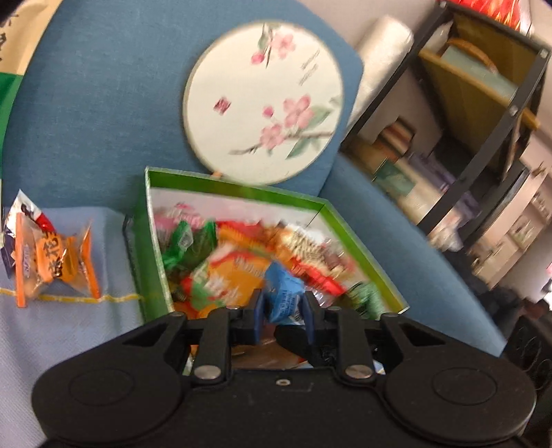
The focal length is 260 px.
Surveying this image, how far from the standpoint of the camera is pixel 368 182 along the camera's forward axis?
16.65 inches

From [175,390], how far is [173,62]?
0.848ft

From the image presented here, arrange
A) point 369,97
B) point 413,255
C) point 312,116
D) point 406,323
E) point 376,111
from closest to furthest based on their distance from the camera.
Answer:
point 406,323 < point 312,116 < point 413,255 < point 369,97 < point 376,111

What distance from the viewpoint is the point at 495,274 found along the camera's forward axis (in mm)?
1659

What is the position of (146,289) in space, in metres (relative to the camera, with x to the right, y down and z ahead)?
(-0.107, 0.042, 0.178)

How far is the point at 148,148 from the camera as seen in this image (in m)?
0.222

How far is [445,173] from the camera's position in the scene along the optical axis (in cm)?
64.5

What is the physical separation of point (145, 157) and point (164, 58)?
0.103m

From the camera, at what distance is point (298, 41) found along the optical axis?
0.220m

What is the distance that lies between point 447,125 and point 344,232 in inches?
28.34

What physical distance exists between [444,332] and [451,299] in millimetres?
45

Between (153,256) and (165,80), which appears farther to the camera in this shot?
(165,80)

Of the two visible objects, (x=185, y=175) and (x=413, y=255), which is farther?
(x=413, y=255)

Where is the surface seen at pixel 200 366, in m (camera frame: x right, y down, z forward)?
(-0.023, 0.036, 0.062)

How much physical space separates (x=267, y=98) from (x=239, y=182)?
0.104 metres

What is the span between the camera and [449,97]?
19.57 inches

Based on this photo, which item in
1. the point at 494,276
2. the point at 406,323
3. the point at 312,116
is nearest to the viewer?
the point at 406,323

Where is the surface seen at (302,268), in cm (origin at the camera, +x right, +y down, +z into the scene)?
(1.6, 2.7, 21.7)

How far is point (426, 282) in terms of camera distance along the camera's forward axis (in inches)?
11.93

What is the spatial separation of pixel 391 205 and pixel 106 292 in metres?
0.403

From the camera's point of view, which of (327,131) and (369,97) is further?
(369,97)

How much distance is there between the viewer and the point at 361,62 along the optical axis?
352mm

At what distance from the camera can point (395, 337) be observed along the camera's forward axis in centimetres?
7.6
